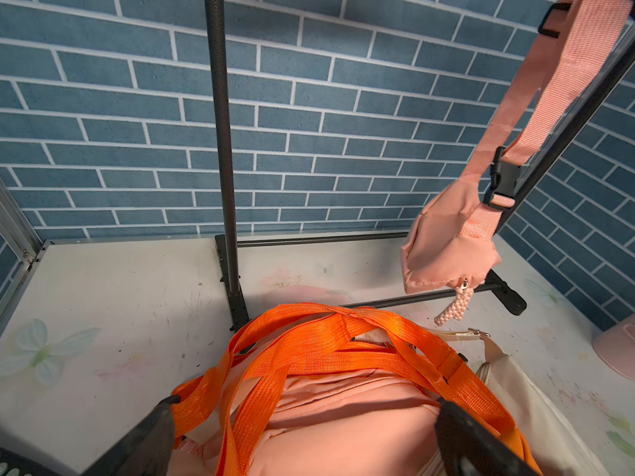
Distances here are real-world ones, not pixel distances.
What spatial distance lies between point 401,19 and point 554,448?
0.558 m

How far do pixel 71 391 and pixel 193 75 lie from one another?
446 mm

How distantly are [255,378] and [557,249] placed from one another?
0.887 m

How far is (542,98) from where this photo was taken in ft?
1.024

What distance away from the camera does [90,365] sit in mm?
346

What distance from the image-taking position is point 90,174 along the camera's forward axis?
1.509ft

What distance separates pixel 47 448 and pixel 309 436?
314 millimetres

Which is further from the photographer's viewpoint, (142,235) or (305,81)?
(142,235)

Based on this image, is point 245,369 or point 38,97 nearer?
point 245,369

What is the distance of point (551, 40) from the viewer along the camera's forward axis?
1.134ft

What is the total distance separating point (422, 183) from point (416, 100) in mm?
211

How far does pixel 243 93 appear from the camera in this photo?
45.0cm

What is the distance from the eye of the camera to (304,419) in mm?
245

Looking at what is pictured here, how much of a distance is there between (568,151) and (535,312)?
1.348ft

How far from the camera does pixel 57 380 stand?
0.326 meters

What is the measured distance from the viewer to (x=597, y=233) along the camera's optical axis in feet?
2.255

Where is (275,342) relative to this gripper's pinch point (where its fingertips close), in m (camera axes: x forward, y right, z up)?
(0.173, -0.039, -0.044)

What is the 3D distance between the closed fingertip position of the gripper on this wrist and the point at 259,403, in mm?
173

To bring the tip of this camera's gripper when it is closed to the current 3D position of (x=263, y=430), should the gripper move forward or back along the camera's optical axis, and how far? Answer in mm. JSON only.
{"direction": "forward", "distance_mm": 135}

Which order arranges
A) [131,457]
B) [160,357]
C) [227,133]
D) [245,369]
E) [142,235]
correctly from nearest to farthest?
[131,457] → [245,369] → [227,133] → [160,357] → [142,235]

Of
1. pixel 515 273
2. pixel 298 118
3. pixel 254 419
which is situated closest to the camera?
pixel 254 419

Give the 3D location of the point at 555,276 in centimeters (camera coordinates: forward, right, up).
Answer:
(76.7, 65.8, -10.1)

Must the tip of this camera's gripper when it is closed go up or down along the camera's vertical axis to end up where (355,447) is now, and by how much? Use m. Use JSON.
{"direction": "down", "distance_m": 0.114}

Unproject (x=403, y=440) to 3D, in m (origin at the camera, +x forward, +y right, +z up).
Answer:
(0.239, 0.078, -0.174)

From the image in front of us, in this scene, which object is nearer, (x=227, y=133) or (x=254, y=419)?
(x=254, y=419)

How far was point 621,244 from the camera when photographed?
65.0 centimetres

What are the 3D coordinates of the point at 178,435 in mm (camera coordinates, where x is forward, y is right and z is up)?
(202, -112, -150)
